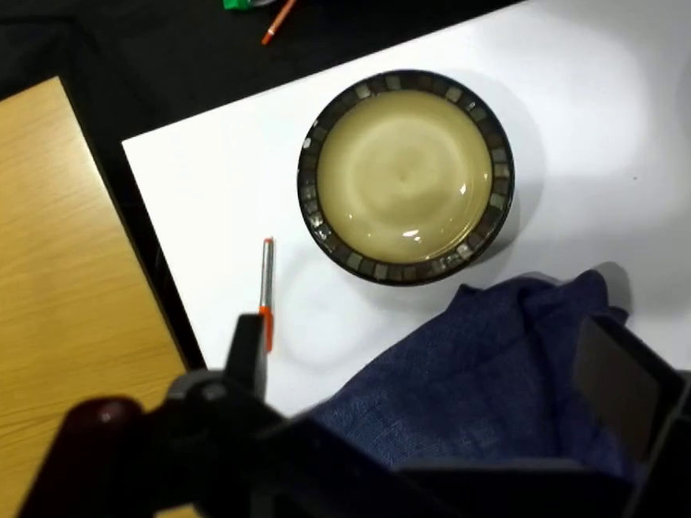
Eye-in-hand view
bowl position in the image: (x=405, y=178)
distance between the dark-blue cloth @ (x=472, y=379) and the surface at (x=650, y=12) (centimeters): 38.5
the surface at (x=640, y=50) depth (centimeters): 56.3
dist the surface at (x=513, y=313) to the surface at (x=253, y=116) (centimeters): 33.2
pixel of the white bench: (x=212, y=183)
